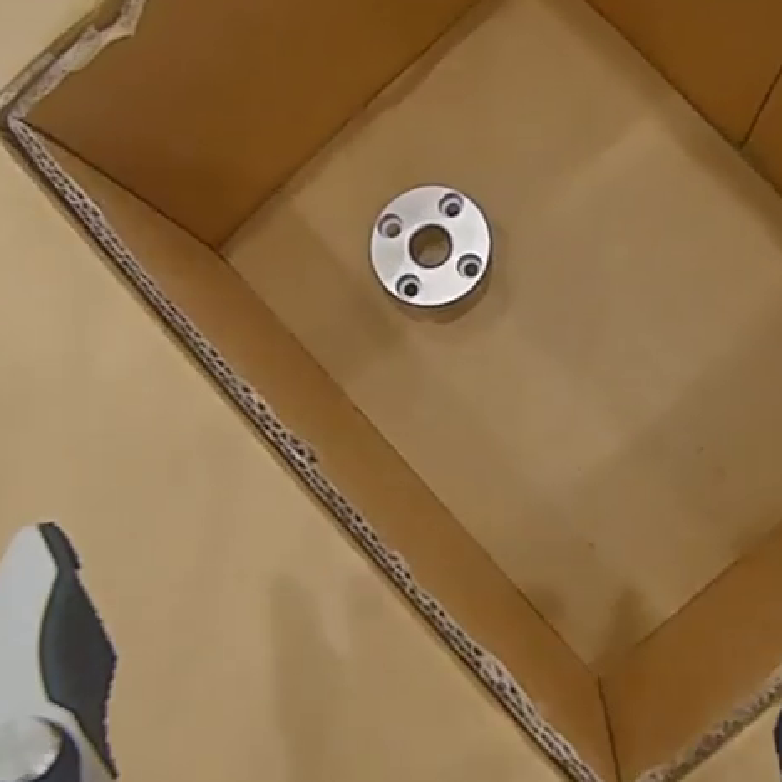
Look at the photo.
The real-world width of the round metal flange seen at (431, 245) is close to 2.2in.
